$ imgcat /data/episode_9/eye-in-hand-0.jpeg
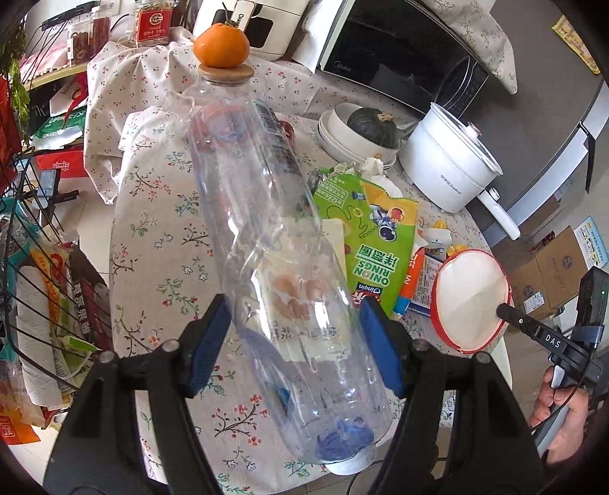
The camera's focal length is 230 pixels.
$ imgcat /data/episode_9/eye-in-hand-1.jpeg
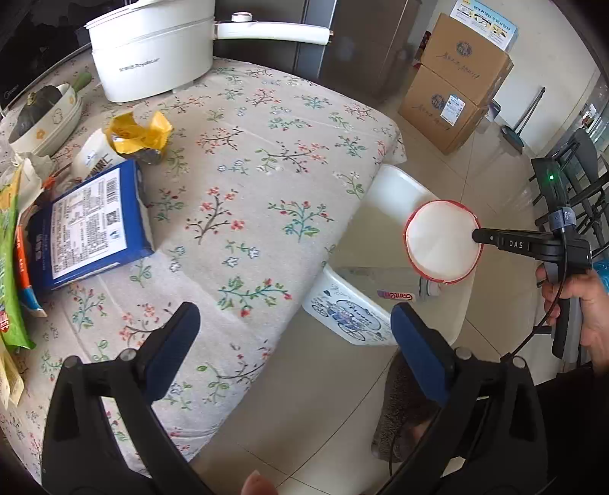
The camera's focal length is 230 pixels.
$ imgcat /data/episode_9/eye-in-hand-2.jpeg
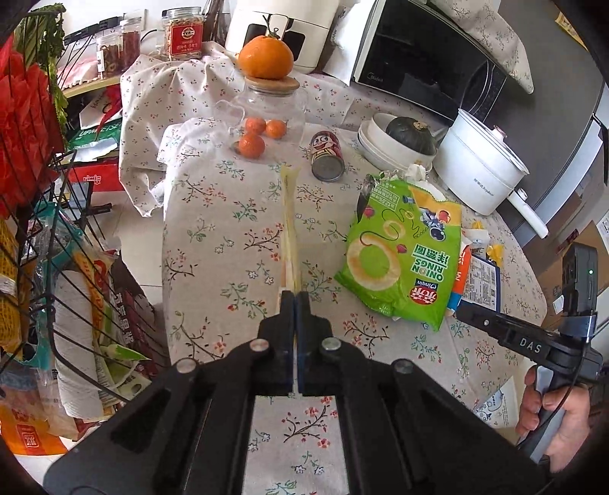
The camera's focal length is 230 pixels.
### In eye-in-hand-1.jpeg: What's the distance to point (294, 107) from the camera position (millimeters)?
295 mm

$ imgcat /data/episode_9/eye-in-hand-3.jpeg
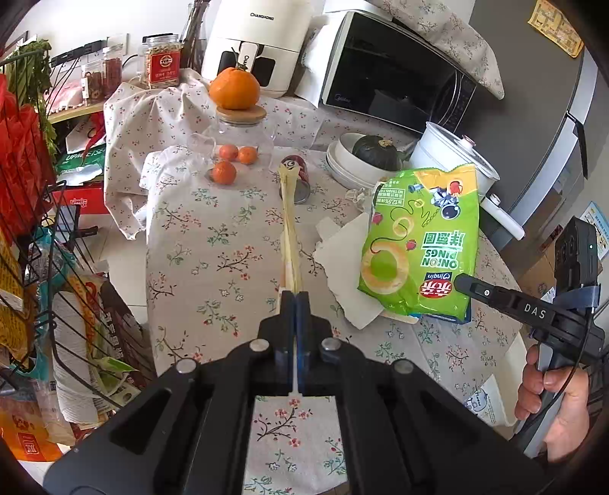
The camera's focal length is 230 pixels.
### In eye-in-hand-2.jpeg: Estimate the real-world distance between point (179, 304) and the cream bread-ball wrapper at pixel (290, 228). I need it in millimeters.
135 mm

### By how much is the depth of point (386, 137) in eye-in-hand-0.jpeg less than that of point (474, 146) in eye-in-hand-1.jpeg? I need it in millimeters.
662 mm

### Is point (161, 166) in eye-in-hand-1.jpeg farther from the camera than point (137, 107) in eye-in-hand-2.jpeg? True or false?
False

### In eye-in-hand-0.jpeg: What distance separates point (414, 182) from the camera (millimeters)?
460 mm

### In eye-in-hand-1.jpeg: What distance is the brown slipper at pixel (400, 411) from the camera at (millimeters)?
330 mm

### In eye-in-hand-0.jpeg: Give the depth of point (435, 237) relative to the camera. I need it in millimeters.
330 mm

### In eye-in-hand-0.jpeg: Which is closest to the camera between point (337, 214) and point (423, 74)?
Point (337, 214)

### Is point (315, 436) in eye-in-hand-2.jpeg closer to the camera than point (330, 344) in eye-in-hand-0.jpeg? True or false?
False

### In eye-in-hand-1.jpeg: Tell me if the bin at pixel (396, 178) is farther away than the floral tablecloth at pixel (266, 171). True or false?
True

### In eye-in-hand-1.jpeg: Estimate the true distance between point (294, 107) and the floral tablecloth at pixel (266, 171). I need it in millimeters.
140 mm

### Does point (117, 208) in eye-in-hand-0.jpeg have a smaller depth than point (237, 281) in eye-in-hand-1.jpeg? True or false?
False

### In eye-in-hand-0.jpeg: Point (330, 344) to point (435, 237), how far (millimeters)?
327 mm

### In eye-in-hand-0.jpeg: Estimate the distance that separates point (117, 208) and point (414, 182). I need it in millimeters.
545 mm

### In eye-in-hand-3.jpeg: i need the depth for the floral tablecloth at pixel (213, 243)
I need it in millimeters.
299 mm

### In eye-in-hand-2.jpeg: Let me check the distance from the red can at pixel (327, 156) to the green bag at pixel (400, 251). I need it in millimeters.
171 mm

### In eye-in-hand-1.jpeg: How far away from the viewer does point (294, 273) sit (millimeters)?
182 mm

